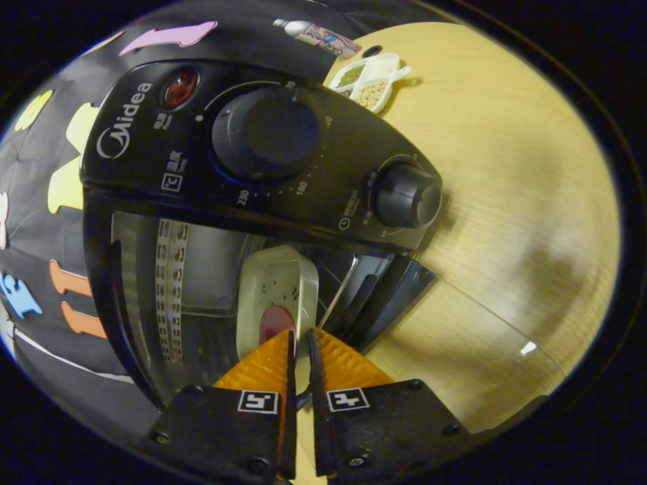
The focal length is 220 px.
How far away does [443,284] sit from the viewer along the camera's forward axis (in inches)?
5.69

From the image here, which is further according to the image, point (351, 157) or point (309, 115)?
point (351, 157)

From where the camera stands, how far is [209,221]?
7.3 centimetres

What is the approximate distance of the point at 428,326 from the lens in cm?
14.3

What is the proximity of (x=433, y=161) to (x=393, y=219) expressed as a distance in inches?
4.28

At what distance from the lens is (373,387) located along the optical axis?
6.7 centimetres

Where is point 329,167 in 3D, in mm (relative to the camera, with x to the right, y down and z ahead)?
(3, -36, 86)

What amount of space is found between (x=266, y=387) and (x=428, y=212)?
12.5 centimetres

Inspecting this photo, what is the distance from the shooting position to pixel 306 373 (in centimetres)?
11.9

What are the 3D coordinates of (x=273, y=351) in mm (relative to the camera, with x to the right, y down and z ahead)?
(-27, 72, 107)

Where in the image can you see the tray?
(278, 289)

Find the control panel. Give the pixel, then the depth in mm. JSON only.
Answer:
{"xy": [145, 155], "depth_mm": 48}

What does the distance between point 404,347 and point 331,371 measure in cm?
9.9

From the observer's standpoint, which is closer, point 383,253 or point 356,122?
point 356,122

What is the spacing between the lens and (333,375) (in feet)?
0.277

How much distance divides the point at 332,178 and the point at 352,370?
0.103 meters

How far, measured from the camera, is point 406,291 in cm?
14.4

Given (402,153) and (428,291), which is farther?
(428,291)

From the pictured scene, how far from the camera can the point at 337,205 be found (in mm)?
97
